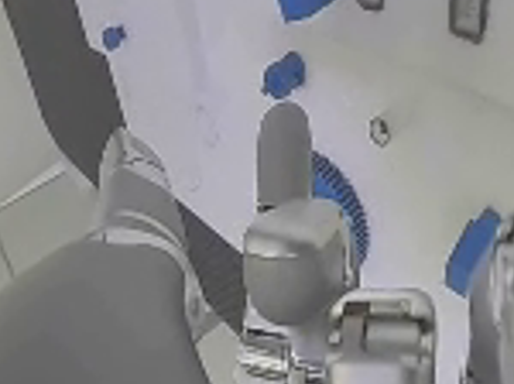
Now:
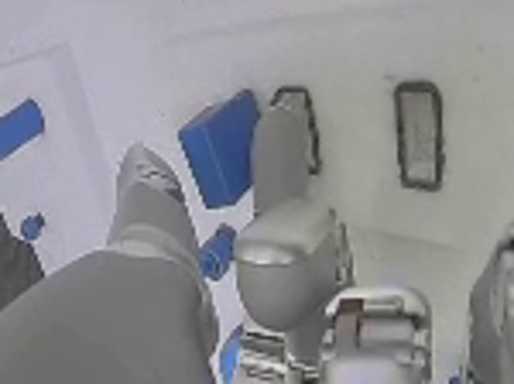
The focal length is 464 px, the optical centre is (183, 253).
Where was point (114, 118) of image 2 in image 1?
out of view
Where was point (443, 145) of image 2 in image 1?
[489, 3]
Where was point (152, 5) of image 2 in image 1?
out of view
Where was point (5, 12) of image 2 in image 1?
out of view
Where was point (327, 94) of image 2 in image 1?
out of view
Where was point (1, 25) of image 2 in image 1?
out of view
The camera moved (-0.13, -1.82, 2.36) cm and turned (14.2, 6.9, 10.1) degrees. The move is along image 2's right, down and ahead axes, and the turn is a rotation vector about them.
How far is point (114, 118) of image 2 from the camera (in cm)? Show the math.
Match in image 1: out of view, so can't triangulate
Depth: about 20.1 cm
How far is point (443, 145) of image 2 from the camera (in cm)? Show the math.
Match in image 1: (489, 3)
Lens distortion: too large to triangulate
Depth: about 10.2 cm
